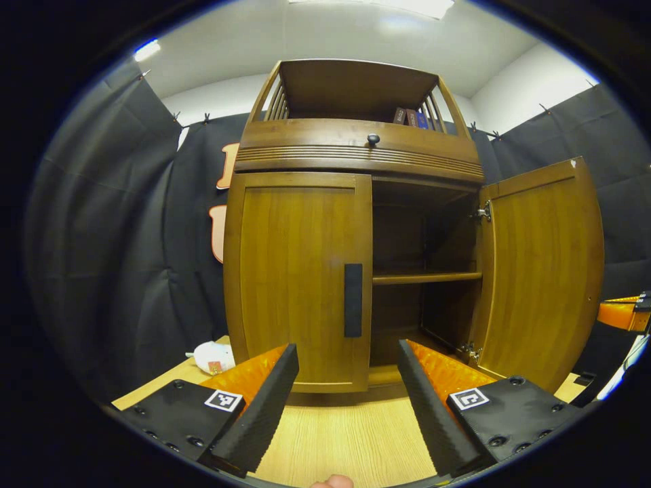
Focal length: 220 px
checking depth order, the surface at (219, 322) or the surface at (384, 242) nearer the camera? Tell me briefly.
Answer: The surface at (384, 242).
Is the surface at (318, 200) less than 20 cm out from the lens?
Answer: no
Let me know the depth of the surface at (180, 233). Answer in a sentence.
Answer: That's 94.8 cm.
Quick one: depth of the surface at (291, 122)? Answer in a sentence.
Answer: That's 42.3 cm.
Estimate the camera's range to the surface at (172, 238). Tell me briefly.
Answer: About 89.9 cm from the camera.
